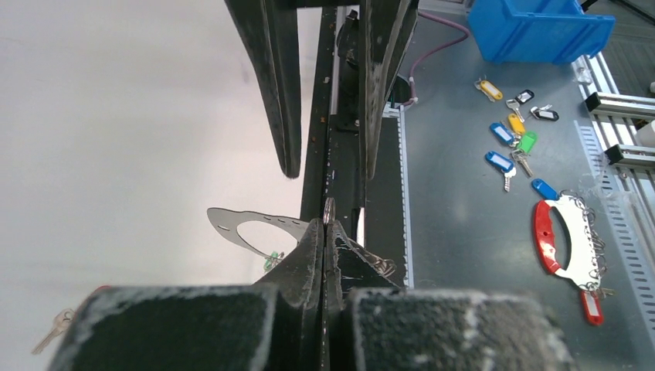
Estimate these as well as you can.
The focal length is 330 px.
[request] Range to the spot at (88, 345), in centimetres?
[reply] 3.1
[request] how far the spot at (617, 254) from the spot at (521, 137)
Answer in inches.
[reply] 9.1
